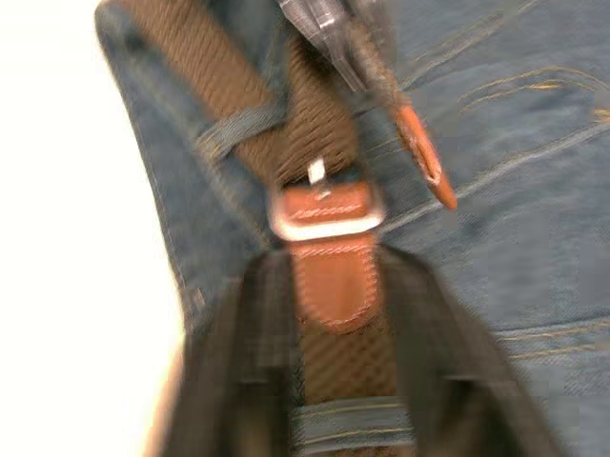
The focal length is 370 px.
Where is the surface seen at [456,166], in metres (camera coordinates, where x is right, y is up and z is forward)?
(0.065, 0.025, 0.160)

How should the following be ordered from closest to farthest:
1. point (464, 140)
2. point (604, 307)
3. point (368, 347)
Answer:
point (368, 347)
point (604, 307)
point (464, 140)

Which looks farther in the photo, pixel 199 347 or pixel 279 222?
pixel 279 222

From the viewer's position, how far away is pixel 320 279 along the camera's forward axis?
108mm

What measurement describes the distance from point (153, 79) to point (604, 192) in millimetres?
207

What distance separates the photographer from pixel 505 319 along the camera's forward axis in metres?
0.14

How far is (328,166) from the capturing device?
0.11m

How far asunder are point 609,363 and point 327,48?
13.9 cm

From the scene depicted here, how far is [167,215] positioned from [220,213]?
27 millimetres

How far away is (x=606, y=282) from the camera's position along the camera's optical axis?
135 mm

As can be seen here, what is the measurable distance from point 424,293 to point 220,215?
4.33 inches

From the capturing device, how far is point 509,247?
14.5cm

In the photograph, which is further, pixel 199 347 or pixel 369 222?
pixel 369 222

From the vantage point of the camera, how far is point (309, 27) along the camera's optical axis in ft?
0.35

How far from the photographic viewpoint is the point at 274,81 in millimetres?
166

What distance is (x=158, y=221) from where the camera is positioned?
0.17 metres

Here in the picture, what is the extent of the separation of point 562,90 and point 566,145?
1.13 inches

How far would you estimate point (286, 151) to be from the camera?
0.386ft

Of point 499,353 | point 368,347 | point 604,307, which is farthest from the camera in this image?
point 604,307

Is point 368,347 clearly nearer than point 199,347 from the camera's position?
No

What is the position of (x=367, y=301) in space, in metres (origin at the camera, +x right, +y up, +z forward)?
(0.018, -0.022, 0.107)

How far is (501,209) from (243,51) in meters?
0.14

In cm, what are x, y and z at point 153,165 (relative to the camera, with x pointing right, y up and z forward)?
(-7.3, 2.9, 17.9)
